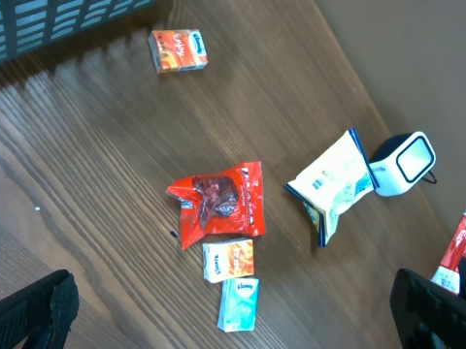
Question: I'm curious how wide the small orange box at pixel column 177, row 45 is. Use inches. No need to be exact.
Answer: Maybe 3 in.

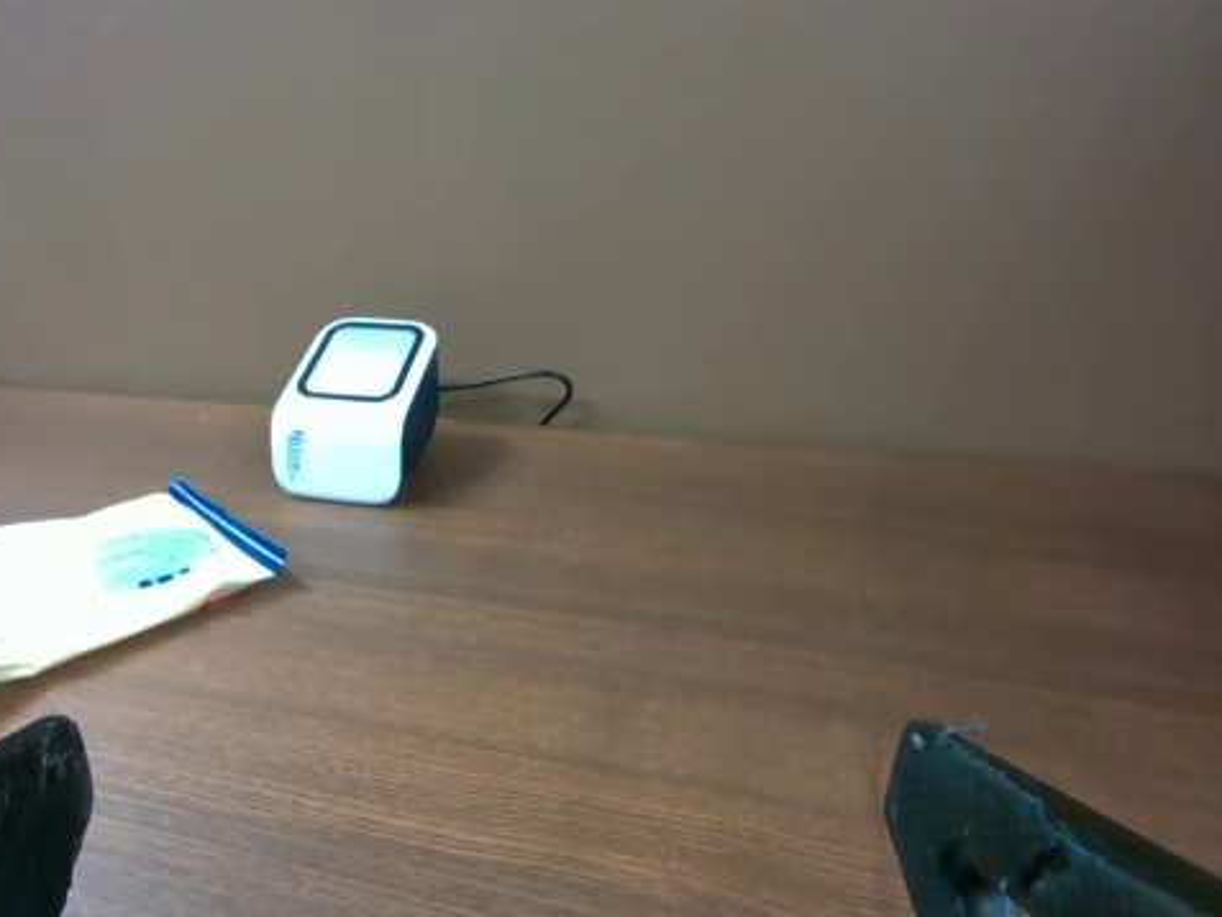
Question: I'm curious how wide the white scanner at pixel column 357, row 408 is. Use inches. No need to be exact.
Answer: Maybe 4 in.

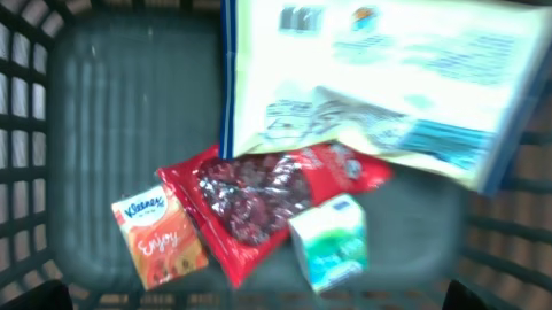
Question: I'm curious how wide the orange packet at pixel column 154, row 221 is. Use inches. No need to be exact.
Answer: Maybe 2 in.

